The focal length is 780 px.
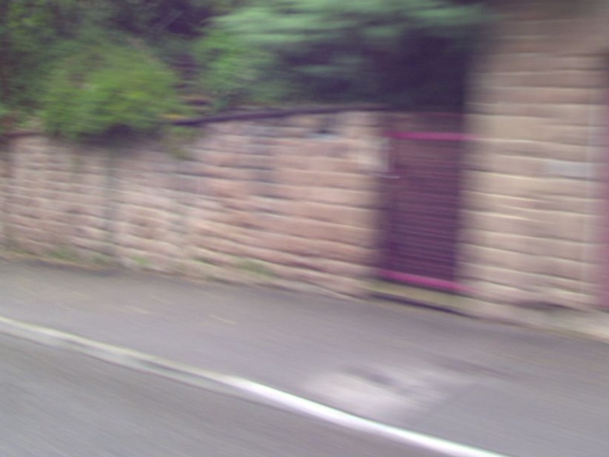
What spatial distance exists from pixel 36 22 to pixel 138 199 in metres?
6.46

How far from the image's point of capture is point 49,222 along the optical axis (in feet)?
36.9

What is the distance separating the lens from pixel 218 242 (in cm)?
897

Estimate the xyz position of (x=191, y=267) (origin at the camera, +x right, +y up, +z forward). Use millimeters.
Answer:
(-1343, -438, 9274)

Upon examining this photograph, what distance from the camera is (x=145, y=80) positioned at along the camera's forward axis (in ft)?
32.7

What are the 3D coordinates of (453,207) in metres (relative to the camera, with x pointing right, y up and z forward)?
(1.68, 0.23, 8.98)

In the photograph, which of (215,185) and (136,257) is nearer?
(215,185)

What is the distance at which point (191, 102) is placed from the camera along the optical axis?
9.89 metres

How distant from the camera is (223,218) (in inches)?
351

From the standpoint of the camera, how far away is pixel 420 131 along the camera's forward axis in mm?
7372

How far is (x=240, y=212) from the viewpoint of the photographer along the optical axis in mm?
8639

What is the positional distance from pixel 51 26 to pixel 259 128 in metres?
7.30

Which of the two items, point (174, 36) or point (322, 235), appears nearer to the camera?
point (322, 235)

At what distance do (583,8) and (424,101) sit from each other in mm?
2974

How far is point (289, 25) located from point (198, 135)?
64.3 inches

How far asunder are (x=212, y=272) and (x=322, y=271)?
169cm

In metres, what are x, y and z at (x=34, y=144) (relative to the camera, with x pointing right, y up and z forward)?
(-4.10, 1.24, 11.54)

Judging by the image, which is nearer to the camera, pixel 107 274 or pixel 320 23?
pixel 320 23

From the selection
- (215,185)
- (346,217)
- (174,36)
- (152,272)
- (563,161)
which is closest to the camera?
(563,161)

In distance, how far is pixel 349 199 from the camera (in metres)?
7.68

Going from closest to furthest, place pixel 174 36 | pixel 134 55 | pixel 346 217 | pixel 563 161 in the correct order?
1. pixel 563 161
2. pixel 346 217
3. pixel 134 55
4. pixel 174 36

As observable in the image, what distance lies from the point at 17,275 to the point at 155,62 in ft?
10.4

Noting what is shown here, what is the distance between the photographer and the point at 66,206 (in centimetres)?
1100
